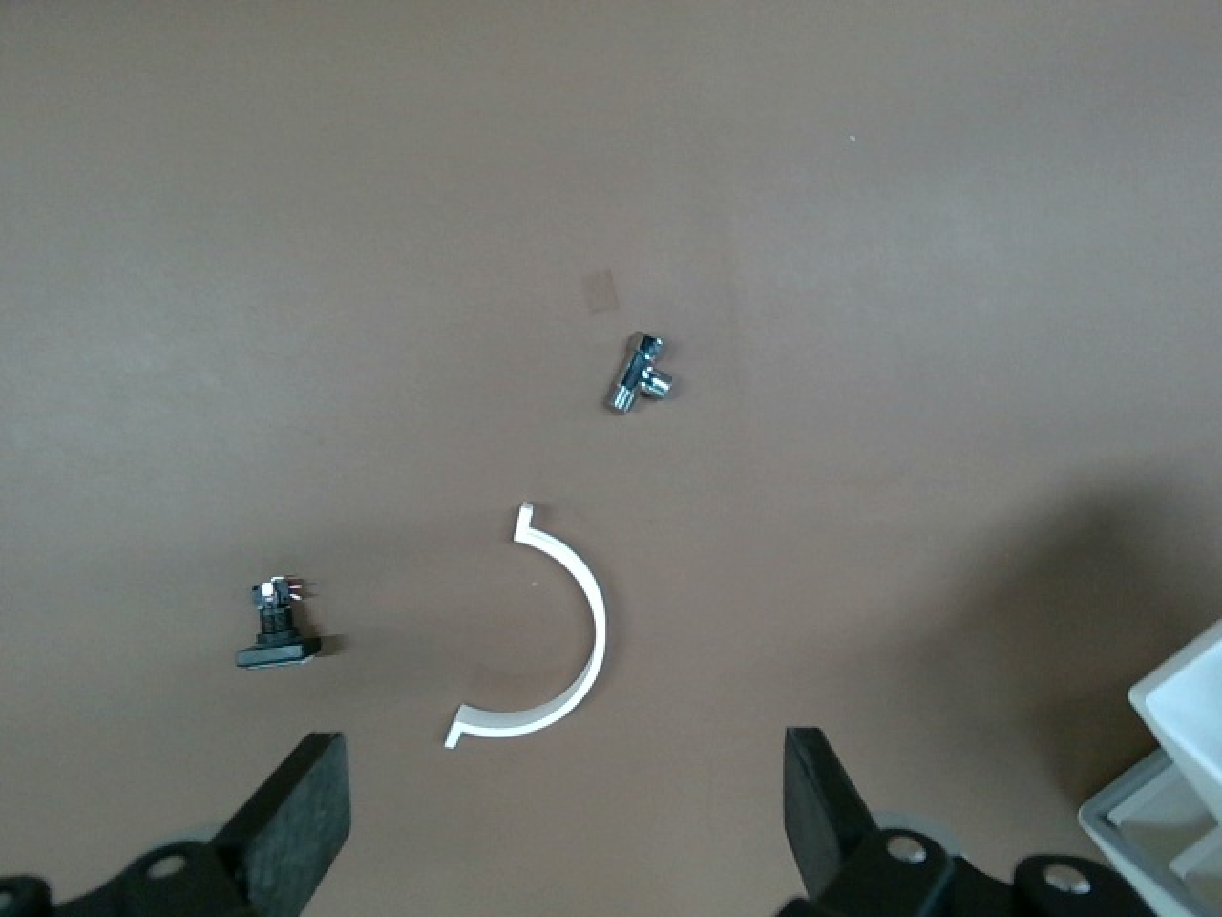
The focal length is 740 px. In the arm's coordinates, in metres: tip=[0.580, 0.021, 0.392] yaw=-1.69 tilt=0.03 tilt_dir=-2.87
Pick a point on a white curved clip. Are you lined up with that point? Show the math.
White curved clip: pixel (472, 721)
Spot straight below the gripper: (597, 488)
Offset right in the picture ≈ -0.100 m
Offset up in the picture ≈ -0.176 m
Picture right, in the arm's axes = (cos(yaw), sin(yaw)) = (cos(-1.69), sin(-1.69)) = (-0.119, -0.993)
Picture up, in the arm's axes = (-sin(yaw), cos(yaw)) = (0.993, -0.119)
Move = offset right * picture right + offset up * picture up = -0.100 * (-0.119, -0.993) + (-0.176) * (0.993, -0.119) = (-0.163, 0.120) m
Goal = tip + move = (0.580, 0.021) + (-0.163, 0.120) = (0.417, 0.141) m
Distance to move = sqrt((-0.163)^2 + 0.120^2) = 0.202 m
Lined up (within 0.02 m)? 0.202 >= 0.02, so no
